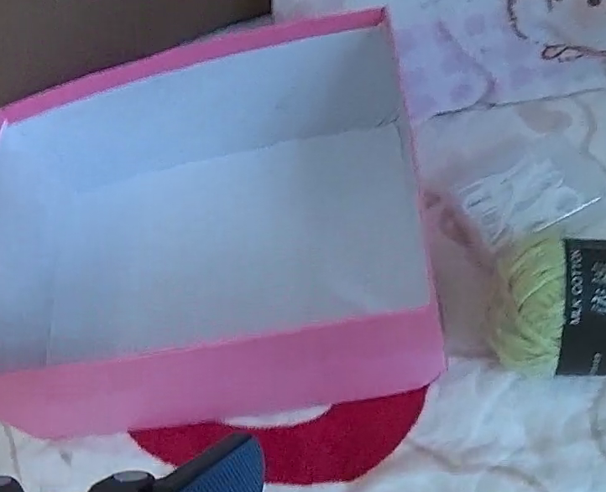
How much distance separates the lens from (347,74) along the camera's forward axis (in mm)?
422

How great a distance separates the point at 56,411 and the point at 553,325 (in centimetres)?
29.4

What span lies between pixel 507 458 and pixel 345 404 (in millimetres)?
101

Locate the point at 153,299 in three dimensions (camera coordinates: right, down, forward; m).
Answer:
(-0.101, 0.034, 0.410)

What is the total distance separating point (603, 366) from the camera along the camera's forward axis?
0.299 metres

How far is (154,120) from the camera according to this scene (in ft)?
1.473

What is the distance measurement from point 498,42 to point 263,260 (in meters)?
0.227

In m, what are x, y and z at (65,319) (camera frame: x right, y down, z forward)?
(-0.173, 0.049, 0.425)

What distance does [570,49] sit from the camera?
0.403m

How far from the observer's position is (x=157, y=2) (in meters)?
0.551

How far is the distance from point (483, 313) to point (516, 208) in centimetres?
7.4

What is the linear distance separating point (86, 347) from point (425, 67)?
30.8 centimetres

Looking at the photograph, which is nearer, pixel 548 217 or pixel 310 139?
pixel 548 217

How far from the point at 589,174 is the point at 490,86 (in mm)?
103

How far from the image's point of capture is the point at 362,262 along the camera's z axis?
39.7cm

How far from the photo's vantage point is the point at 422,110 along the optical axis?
1.473ft

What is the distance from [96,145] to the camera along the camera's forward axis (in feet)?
1.508

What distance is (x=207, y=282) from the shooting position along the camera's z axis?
410 mm

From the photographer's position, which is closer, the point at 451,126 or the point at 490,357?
the point at 490,357

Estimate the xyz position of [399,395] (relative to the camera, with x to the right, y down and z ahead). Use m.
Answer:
(0.055, 0.087, 0.353)
